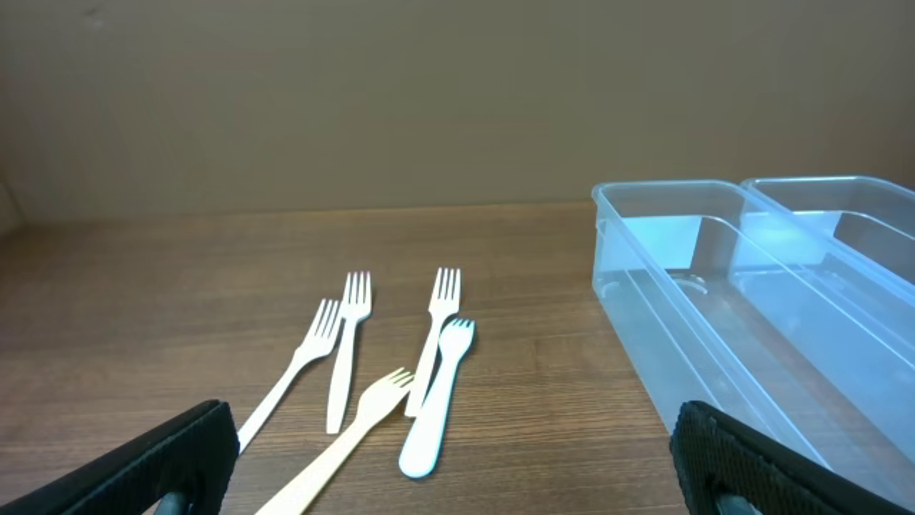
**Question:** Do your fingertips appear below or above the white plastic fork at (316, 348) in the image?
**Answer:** below

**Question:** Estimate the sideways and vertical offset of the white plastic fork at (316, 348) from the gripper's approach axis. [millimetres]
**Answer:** 116 mm left; 159 mm down

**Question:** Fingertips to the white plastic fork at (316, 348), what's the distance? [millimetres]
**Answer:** ~307 mm

